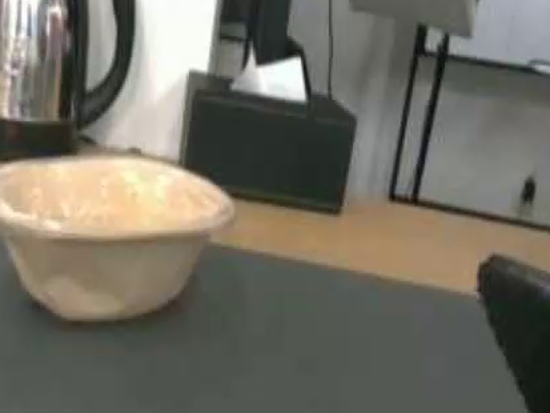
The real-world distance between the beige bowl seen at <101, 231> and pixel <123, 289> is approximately 49 mm.
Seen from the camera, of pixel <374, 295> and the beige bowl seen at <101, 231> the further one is pixel <374, 295>.
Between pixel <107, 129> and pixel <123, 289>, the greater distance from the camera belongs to pixel <107, 129>.
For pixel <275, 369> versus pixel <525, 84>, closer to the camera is pixel <275, 369>.
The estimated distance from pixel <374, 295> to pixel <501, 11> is 2502 mm.
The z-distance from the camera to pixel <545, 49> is 2932 mm.
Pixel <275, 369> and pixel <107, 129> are 517 mm apart.
